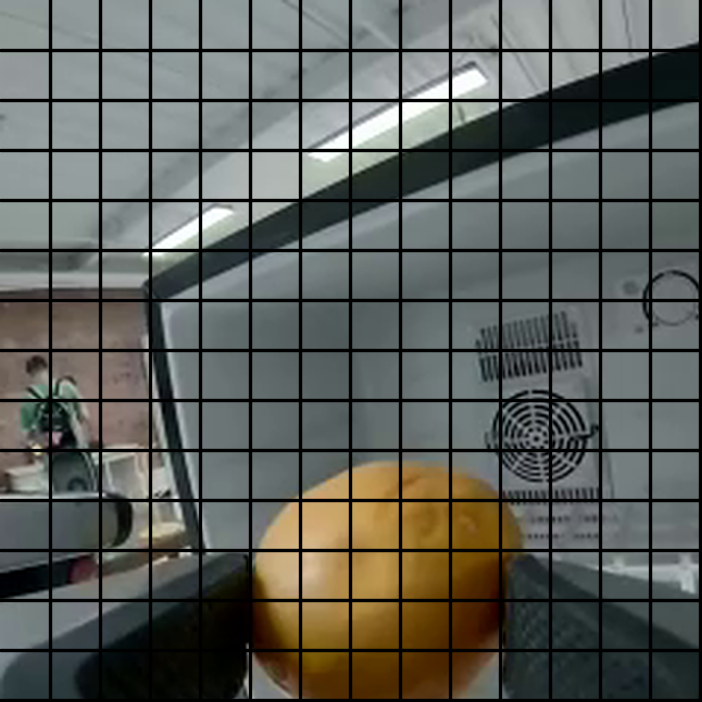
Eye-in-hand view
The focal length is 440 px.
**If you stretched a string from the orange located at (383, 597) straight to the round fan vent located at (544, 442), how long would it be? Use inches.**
12 inches

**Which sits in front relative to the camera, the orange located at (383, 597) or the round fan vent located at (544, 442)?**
the orange

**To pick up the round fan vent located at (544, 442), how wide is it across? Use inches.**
3 inches

